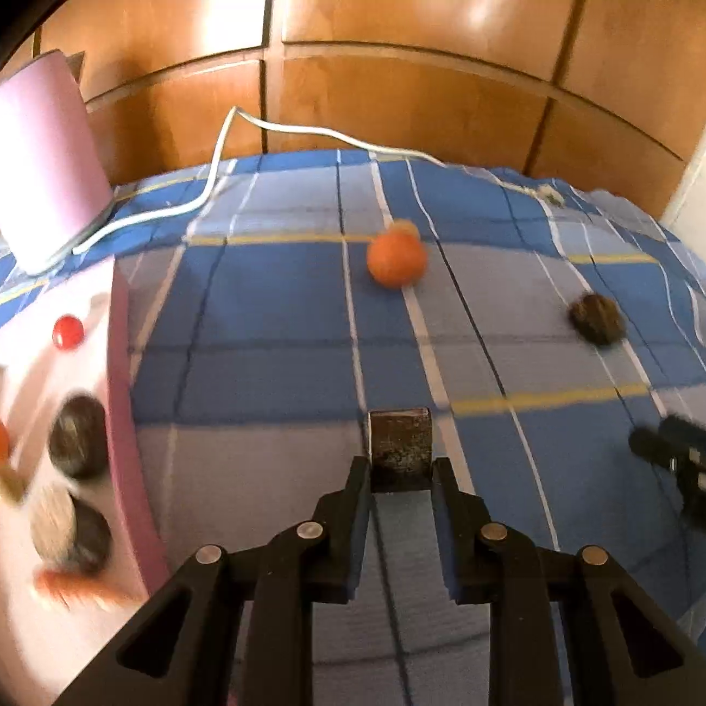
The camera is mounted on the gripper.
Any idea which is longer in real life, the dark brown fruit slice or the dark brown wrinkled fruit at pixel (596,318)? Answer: dark brown wrinkled fruit
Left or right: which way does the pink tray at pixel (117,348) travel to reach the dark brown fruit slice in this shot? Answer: right
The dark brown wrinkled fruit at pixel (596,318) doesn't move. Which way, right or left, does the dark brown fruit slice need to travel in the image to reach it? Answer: right
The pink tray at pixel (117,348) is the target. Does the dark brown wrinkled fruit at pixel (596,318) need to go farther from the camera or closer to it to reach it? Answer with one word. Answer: closer
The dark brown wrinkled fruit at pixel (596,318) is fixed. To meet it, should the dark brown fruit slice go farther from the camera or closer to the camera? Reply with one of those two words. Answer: farther
